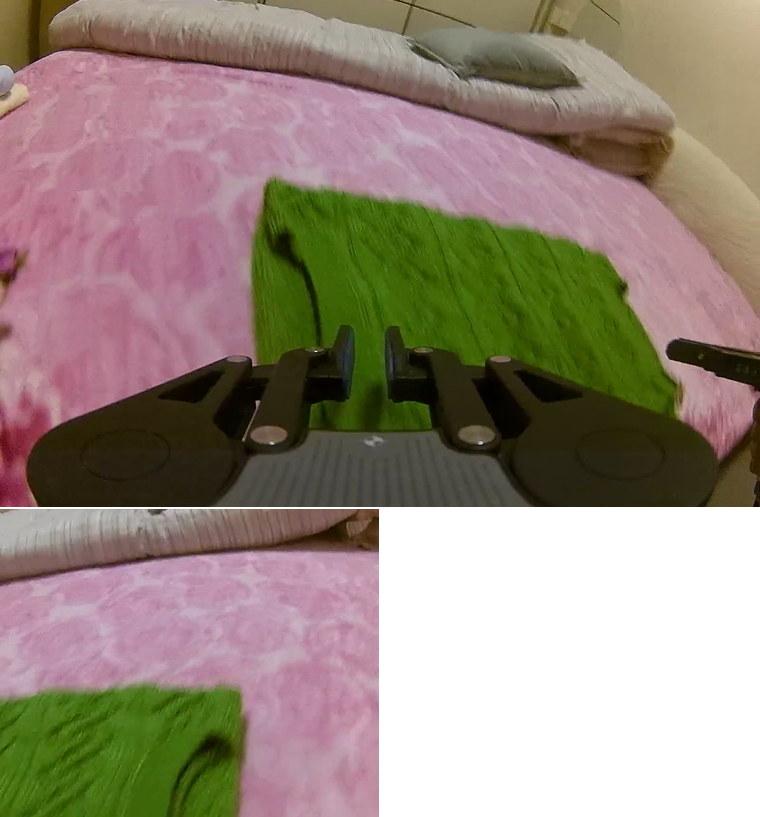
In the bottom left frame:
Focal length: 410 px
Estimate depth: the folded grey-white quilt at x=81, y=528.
77.3 centimetres.

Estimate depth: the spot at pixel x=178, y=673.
41.4 centimetres.

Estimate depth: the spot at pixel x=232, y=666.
41.6 centimetres.

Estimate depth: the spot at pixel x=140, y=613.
56.8 centimetres.

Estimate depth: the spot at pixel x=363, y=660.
40.8 centimetres.

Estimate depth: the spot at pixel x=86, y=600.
64.0 centimetres.

